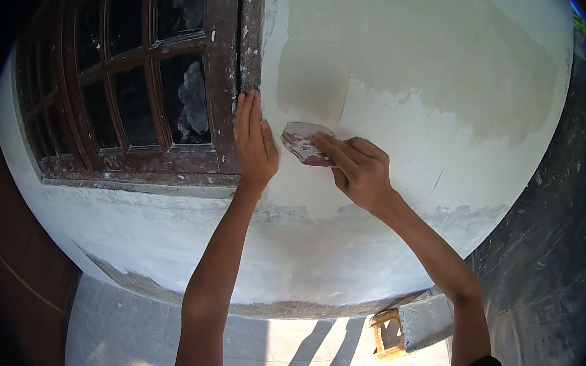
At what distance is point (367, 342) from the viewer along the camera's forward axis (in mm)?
1060

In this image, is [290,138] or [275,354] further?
[275,354]

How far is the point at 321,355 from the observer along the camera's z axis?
1012 millimetres

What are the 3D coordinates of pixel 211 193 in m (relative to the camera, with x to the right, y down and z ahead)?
(-0.185, 0.022, 0.452)

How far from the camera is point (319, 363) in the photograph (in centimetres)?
96.7

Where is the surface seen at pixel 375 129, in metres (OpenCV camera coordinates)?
(0.142, -0.094, 0.337)

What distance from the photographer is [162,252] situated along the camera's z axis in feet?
2.10

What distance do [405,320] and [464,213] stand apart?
689mm

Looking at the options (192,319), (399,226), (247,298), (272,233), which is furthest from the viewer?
(247,298)

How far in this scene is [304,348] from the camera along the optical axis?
1053mm

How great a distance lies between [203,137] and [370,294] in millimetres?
963

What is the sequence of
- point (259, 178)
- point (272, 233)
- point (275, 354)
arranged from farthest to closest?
point (275, 354)
point (272, 233)
point (259, 178)

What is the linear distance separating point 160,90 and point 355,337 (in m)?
1.58

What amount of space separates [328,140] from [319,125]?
0.06 meters

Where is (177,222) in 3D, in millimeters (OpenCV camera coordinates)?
(-313, 104, 506)

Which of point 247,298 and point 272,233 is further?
point 247,298

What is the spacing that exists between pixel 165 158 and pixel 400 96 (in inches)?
19.21

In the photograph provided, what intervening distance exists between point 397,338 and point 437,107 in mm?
1504

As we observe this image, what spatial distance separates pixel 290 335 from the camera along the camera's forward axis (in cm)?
112.4

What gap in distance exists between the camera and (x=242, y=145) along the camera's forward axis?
0.33 m

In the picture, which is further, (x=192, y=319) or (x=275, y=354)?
(x=275, y=354)

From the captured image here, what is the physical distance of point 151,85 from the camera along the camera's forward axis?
0.31 metres

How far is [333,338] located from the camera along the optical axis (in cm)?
110.4
